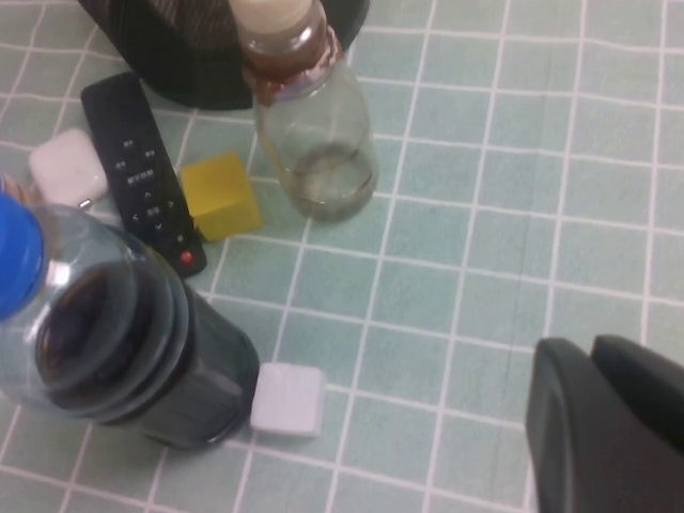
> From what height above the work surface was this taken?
Around 35.9 centimetres.
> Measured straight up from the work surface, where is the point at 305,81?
Around 13.0 centimetres.
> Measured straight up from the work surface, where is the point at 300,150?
Around 8.7 centimetres.
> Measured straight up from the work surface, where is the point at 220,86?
Around 2.2 centimetres.
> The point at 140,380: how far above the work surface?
Around 13.3 centimetres.
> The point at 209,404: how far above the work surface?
Around 6.1 centimetres.
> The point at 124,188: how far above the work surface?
Around 1.6 centimetres.
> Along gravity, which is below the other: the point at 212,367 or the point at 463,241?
The point at 463,241.
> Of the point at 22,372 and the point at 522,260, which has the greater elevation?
The point at 22,372.
